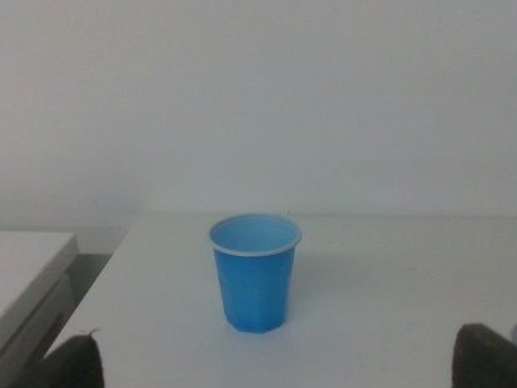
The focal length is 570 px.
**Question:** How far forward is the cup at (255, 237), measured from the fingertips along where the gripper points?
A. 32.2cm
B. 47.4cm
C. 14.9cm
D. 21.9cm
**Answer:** A.

